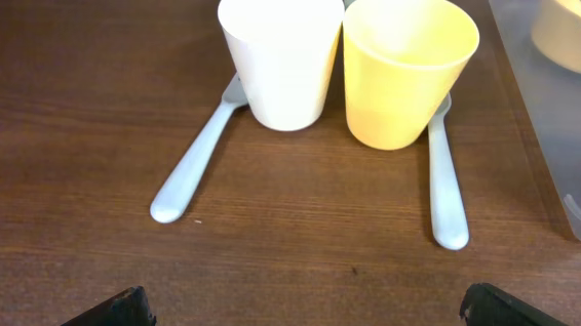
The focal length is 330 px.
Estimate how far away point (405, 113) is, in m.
0.205
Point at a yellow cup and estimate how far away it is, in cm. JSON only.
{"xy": [411, 37], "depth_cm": 22.3}
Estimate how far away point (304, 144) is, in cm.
25.0
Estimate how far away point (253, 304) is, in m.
0.187
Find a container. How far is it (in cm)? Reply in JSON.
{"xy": [571, 39], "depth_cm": 26.9}
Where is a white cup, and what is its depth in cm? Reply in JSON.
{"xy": [281, 32], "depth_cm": 22.4}
